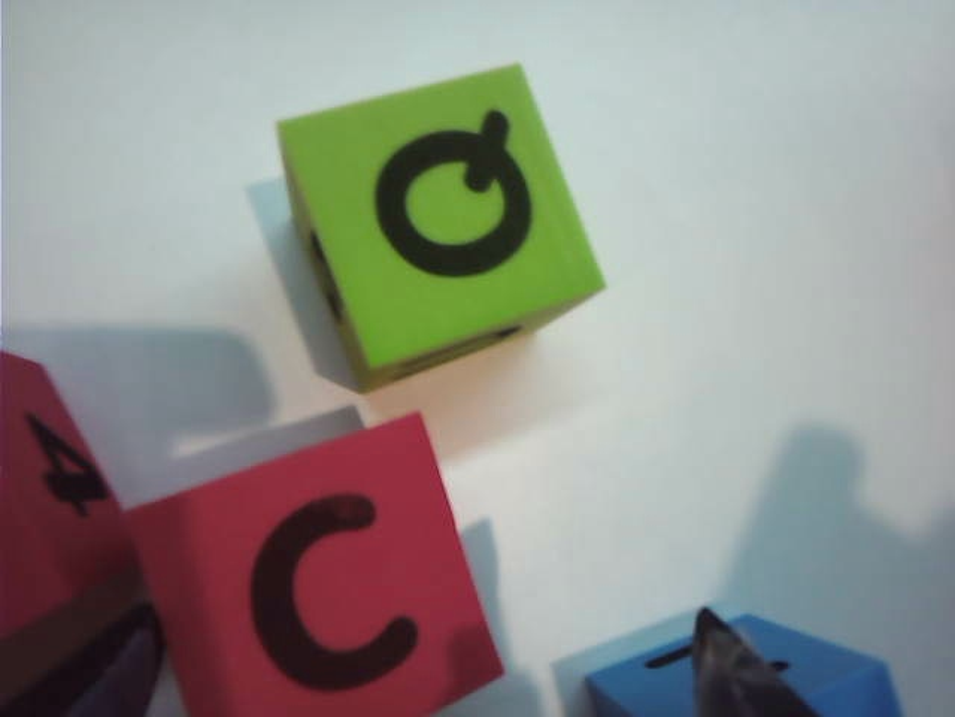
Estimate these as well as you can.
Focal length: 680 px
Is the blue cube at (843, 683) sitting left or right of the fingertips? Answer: Going by the photo, right.
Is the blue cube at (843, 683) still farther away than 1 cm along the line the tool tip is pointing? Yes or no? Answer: yes
